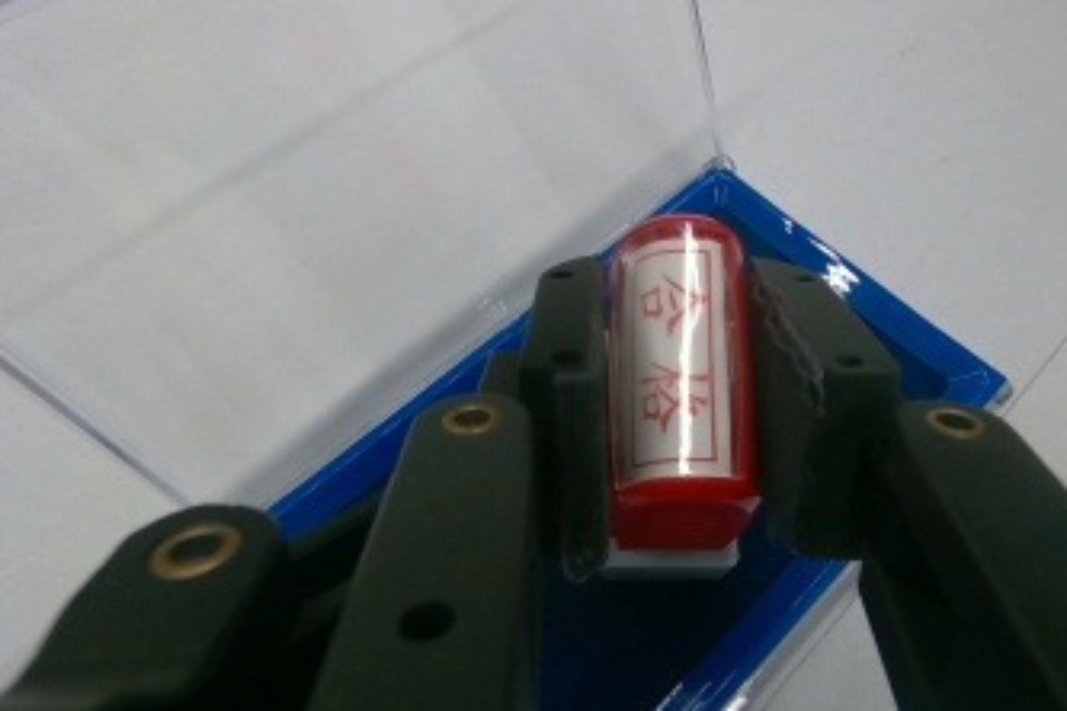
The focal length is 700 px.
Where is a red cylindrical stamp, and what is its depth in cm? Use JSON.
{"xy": [680, 430], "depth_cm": 9.6}
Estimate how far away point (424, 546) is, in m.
0.061
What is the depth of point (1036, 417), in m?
0.160
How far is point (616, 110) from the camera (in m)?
0.202
